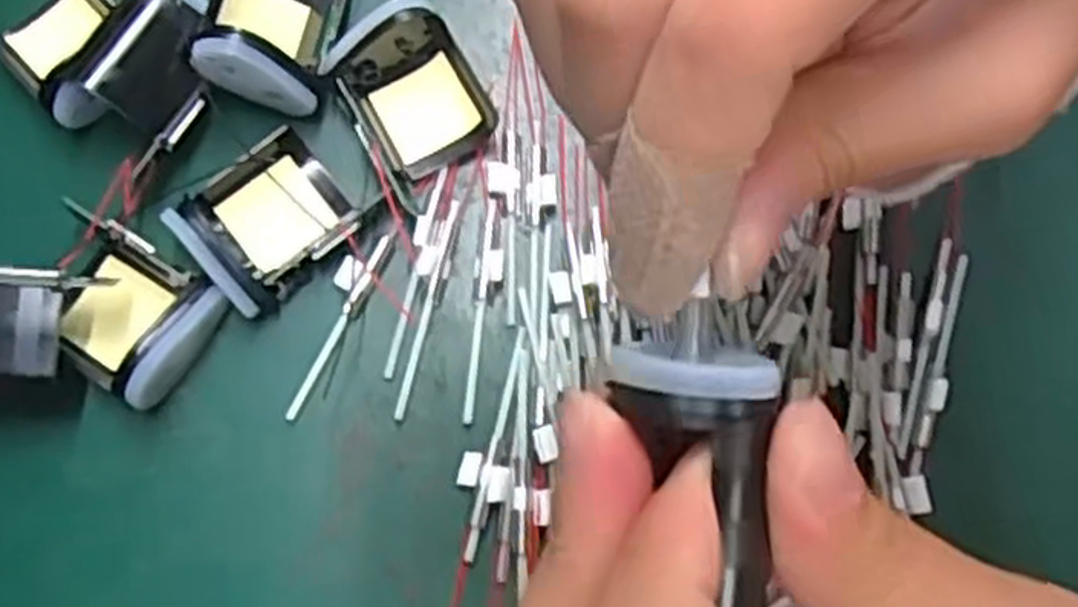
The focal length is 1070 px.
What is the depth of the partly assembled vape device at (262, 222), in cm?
28.5
